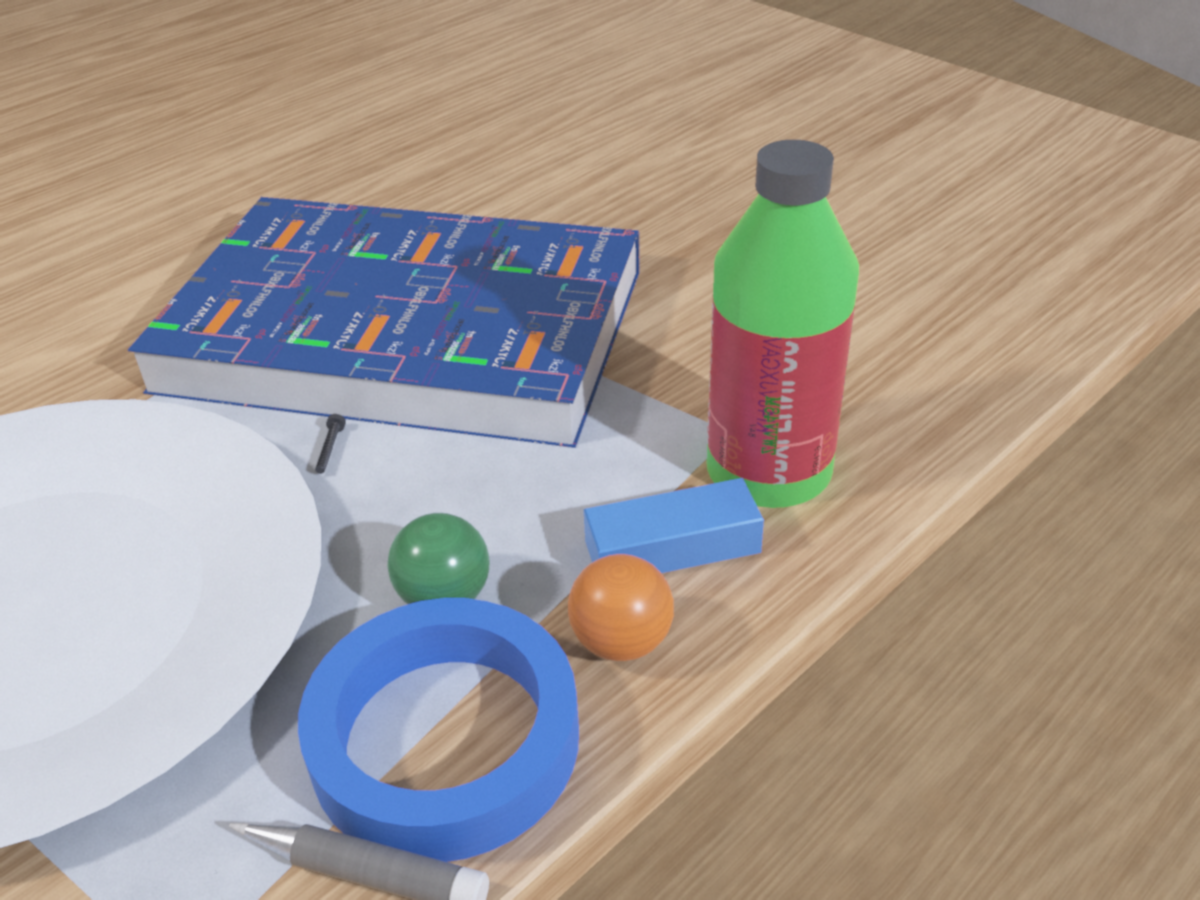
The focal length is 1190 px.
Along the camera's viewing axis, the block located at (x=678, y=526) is 51.3 centimeters out.
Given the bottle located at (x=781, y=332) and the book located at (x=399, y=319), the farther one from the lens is the book.
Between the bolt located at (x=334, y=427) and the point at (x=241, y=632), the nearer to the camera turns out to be the point at (x=241, y=632).
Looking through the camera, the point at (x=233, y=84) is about 92.6 centimeters away.
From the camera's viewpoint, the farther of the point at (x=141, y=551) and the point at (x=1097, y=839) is the point at (x=1097, y=839).
